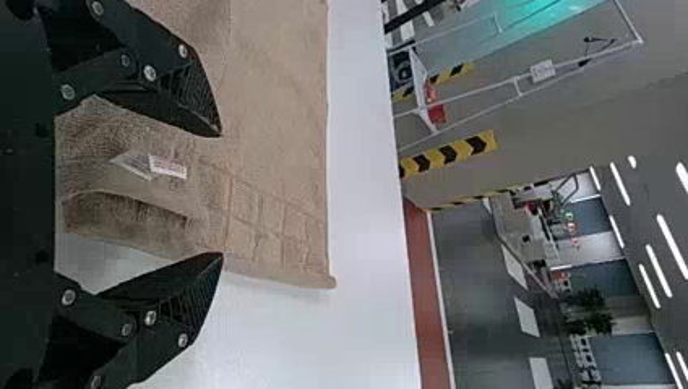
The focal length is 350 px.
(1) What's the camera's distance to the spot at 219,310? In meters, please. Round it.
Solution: 0.23 m
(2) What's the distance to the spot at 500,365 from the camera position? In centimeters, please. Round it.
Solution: 400 cm
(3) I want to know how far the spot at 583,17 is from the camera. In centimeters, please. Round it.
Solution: 215 cm
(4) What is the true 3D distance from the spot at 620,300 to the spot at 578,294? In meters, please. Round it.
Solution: 1.24 m
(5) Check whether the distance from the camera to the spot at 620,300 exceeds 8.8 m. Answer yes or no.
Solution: Yes
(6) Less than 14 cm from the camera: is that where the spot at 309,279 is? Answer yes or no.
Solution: No
